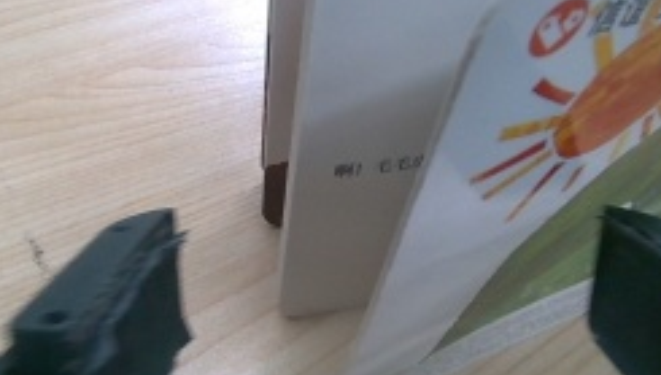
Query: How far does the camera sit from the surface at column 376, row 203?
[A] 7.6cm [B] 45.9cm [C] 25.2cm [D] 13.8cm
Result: D
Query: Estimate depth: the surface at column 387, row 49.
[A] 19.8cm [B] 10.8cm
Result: B
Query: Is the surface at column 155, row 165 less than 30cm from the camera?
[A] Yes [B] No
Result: A
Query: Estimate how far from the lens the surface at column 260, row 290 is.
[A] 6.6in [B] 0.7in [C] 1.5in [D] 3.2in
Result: A
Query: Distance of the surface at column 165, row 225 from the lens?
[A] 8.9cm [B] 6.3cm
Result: A
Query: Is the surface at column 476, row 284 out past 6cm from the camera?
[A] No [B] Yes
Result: B
